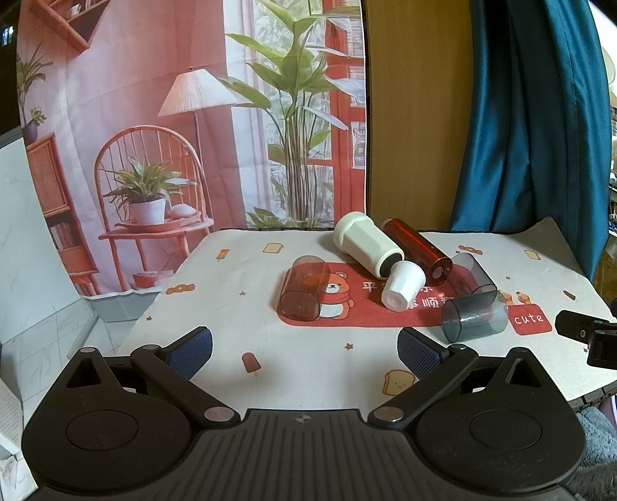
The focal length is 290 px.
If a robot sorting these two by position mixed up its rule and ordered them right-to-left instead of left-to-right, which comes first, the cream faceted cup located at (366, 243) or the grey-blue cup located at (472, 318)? the grey-blue cup
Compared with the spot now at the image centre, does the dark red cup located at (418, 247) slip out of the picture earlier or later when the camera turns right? later
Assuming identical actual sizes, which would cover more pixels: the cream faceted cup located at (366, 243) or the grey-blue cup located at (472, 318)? the grey-blue cup
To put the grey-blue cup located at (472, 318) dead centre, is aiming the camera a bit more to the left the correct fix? no
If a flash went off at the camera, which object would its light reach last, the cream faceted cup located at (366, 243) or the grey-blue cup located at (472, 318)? the cream faceted cup
